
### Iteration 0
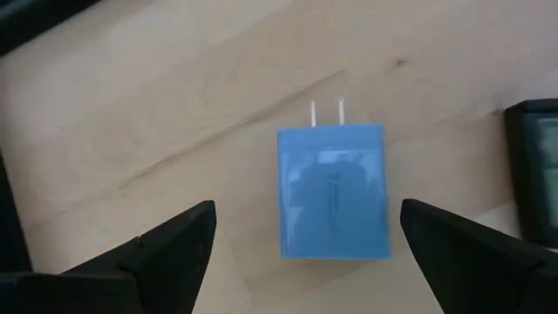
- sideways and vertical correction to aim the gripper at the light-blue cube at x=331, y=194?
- right: 1.1 centimeters and up: 0.3 centimeters
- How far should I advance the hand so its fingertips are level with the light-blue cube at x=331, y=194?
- 0.8 centimeters

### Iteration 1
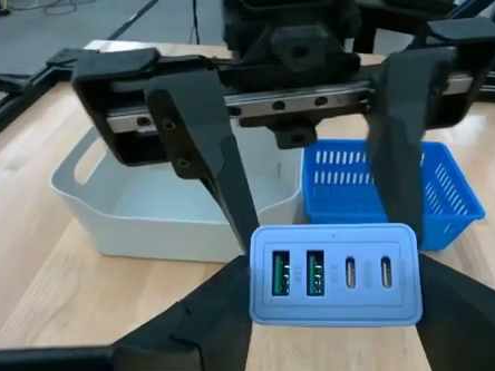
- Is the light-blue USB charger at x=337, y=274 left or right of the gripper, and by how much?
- right: 0.1 centimeters

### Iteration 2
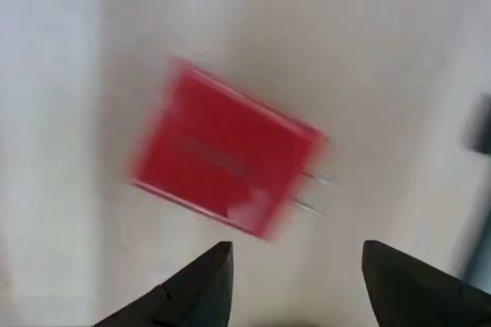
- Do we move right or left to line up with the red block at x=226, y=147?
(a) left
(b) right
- (a)

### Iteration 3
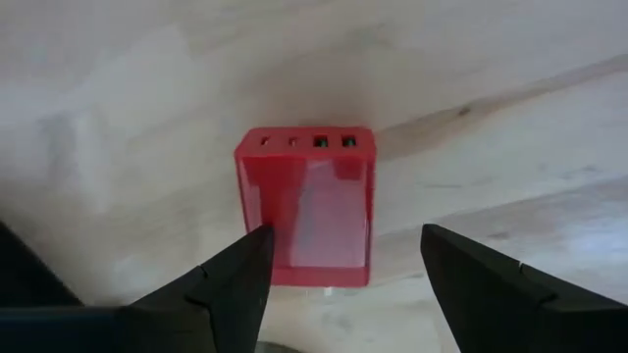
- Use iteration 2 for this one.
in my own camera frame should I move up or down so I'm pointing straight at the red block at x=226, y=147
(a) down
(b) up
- (b)
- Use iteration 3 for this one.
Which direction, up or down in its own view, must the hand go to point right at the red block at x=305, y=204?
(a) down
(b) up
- (b)
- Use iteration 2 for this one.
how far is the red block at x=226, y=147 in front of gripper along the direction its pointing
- 2.0 centimeters
